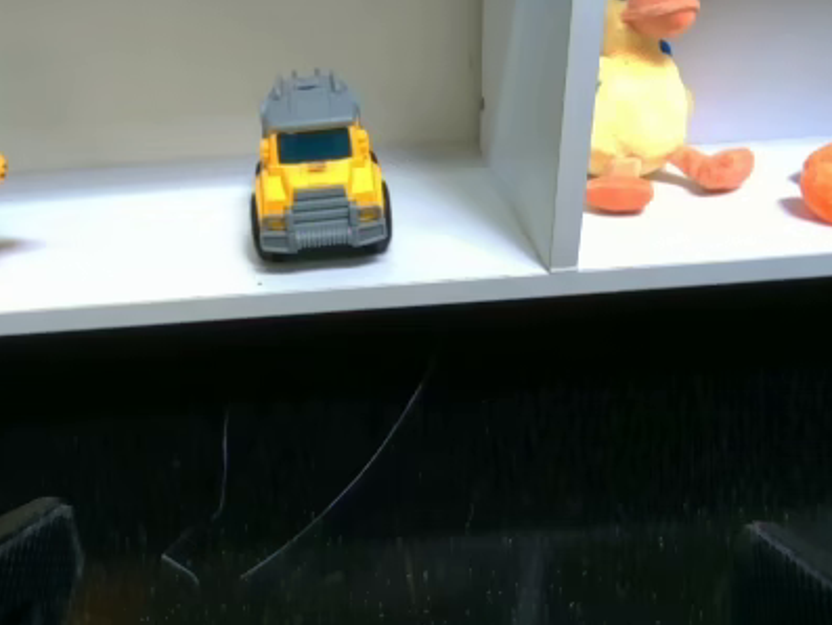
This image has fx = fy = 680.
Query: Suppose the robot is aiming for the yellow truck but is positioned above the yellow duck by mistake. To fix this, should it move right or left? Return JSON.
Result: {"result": "left"}
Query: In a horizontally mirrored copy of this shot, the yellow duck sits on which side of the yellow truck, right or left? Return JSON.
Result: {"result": "left"}
